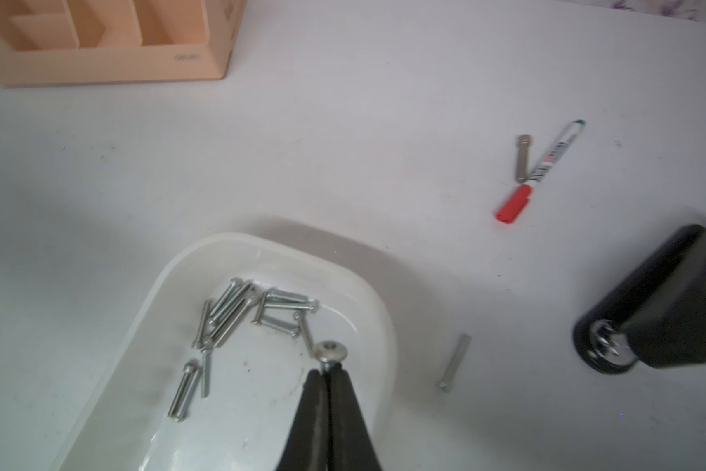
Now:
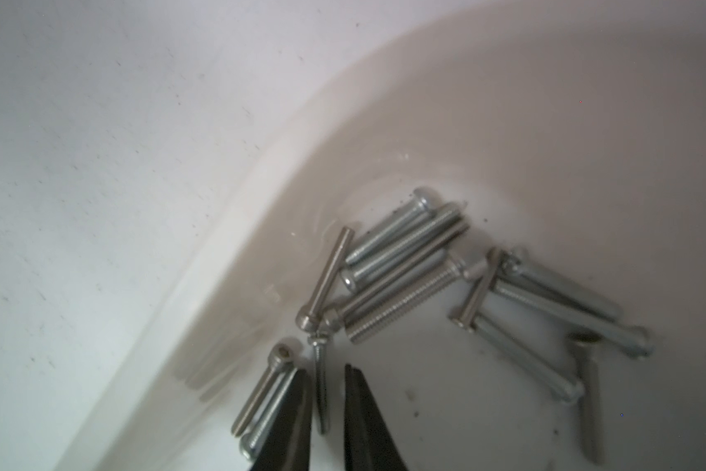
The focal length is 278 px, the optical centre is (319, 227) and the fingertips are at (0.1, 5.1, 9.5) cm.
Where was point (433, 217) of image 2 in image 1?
[240, 287]
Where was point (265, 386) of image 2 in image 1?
[183, 385]
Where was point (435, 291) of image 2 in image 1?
[244, 314]
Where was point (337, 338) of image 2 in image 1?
[212, 349]
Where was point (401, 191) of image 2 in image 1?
[228, 281]
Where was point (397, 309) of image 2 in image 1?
[231, 326]
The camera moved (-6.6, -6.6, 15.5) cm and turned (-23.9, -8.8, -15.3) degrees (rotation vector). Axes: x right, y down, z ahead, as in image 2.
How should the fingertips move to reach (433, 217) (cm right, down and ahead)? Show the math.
Match in image 1: (240, 287)
Lens distortion: small
Corrected for the turn = (240, 287) rotated by (23.9, 8.8, 15.3) degrees = (287, 153)
Disparity in x = 287 − 433 = -146 px
Pixels from centre = 287 − 319 = -32 px
Depth = (focal length × move right − pixels from centre × move ahead) ÷ disparity = (278 × (-6.6) − (-32) × 15.5) ÷ (-146) = (-1834.8 − (-496)) ÷ (-146) = -1338.8 ÷ (-146) = 9.2 cm
Right of the camera = (x − centre x) × depth ÷ focal length = (433 − 319) × 9.2 ÷ 278 = 3.8 cm
Down from the camera = (y − centre y) × depth ÷ focal length = (217 − 227) × 9.2 ÷ 278 = -0.3 cm
Offset = (right, down, depth) − fingertips = (3.8, -0.3, 9.2) − (0.1, 5.1, 9.5) = (3.7, -5.4, -0.3) cm
Is that point where the fingertips would close? no
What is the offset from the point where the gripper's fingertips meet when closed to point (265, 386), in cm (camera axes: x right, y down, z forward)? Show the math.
Match in image 1: (183, 385)
Lens distortion: small
Corrected for the turn = (183, 385) rotated by (23.9, 8.8, 15.3) degrees = (227, 223)
Disparity in y = 223 − 386 = -163 px
Pixels from centre = 223 − 227 = -4 px
Depth = (focal length × move down − pixels from centre × move ahead) ÷ disparity = (278 × (-6.6) − (-4) × 15.5) ÷ (-163) = (-1834.8 − (-62)) ÷ (-163) = -1772.8 ÷ (-163) = 10.9 cm
Right of the camera ≈ -2.1 cm
Down from the camera ≈ 5.8 cm
Offset = (right, down, depth) − fingertips = (-2.1, 5.8, 10.9) − (0.1, 5.1, 9.5) = (-2.2, 0.7, 1.4) cm
Is that point where the fingertips would close? maybe
